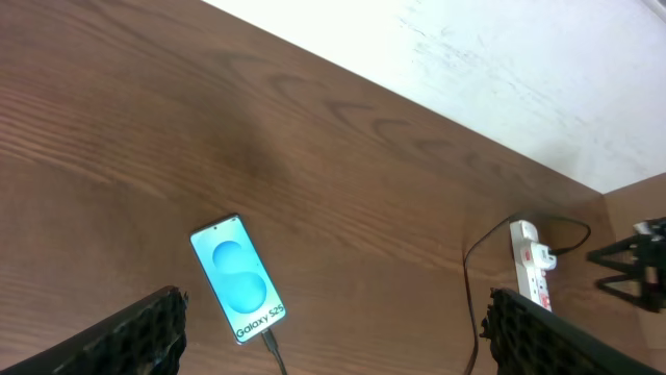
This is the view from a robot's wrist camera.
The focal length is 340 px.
Estimate depth: the spot at (39, 94).
Options: 40 cm | 22 cm | 13 cm
Answer:
40 cm
Hey, which is nearer the camera, the spot at (206, 172) or the spot at (302, 75)?
Options: the spot at (302, 75) | the spot at (206, 172)
Answer:
the spot at (206, 172)
If you measured from the camera, would the spot at (615, 138) or the spot at (128, 155) be closer?
Options: the spot at (128, 155) | the spot at (615, 138)
Answer:
the spot at (128, 155)
Need to know if the spot at (419, 258) is further from the camera than the spot at (138, 54).
Options: Yes | No
Answer:
Yes
Between the spot at (419, 258) and the spot at (302, 75), what's the distance?
Options: 84 cm | 38 cm | 184 cm
Answer:
38 cm
how far the spot at (206, 172) from the spot at (39, 94)
Options: 84 cm | 42 cm | 21 cm | 10 cm
Answer:
21 cm
